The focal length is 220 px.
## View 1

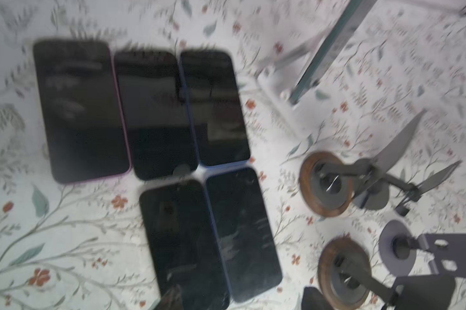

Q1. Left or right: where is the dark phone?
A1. left

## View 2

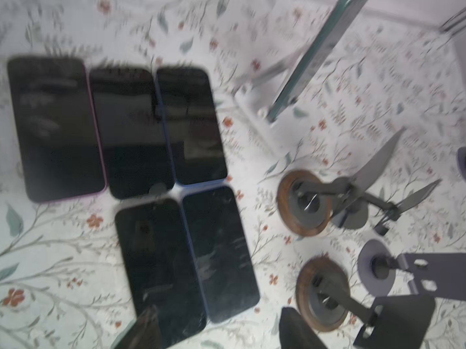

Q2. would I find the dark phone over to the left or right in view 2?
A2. left

